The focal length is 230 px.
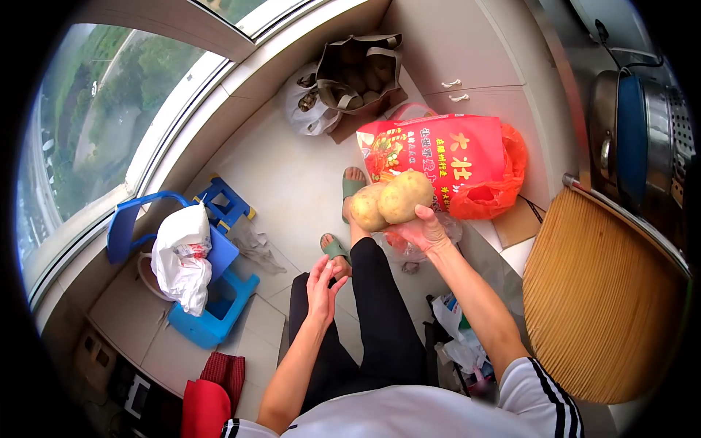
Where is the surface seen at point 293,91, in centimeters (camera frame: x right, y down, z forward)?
(-23.3, -42.4, 68.2)

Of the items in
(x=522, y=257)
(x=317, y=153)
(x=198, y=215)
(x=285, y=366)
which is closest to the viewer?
(x=285, y=366)

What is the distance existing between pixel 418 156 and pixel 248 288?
1.117m

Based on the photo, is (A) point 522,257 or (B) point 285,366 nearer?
(B) point 285,366

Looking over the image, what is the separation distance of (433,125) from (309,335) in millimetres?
538

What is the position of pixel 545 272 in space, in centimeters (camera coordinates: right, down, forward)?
(39.7, 12.9, 34.2)

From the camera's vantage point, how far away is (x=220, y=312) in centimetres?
121.9

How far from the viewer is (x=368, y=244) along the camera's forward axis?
0.729 m

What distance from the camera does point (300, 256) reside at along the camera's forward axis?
1124 mm

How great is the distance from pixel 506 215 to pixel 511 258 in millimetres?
143

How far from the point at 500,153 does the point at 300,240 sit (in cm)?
94.9

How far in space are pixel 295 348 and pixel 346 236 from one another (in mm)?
726

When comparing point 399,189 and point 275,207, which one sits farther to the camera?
point 275,207

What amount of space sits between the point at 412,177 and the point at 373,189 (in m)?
0.084

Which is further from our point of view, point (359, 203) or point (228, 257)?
point (228, 257)

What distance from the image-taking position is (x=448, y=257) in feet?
1.259

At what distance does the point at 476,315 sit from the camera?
323 millimetres

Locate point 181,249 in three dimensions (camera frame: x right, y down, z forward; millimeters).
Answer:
(-619, 129, 591)

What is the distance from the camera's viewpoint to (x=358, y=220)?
1.323ft

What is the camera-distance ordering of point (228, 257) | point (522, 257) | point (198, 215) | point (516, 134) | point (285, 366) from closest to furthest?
point (285, 366) < point (516, 134) < point (522, 257) < point (198, 215) < point (228, 257)

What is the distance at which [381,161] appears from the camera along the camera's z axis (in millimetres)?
578

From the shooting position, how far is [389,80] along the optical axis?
693 mm

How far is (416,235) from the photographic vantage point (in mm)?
417
